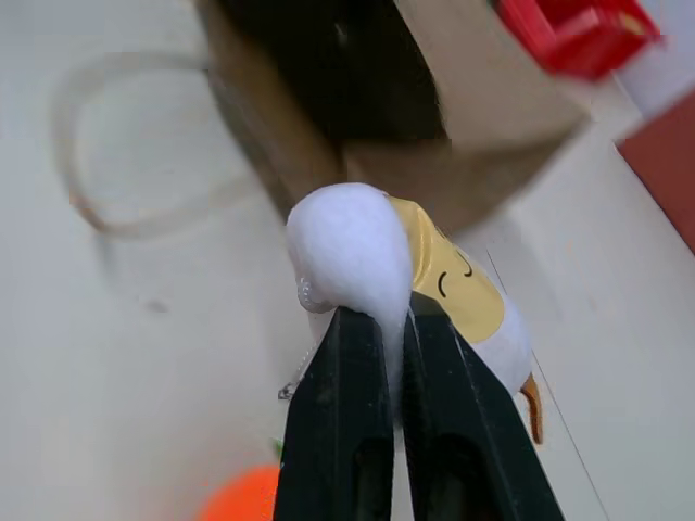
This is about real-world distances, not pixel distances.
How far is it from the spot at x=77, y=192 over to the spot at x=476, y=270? 20.8 cm
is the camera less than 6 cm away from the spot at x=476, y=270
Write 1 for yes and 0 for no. 0
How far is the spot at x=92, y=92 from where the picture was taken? 25.6 cm
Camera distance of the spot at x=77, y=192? 22.5 cm
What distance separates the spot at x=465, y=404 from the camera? 6.3 cm
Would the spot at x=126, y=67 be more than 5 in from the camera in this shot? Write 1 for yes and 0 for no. 1
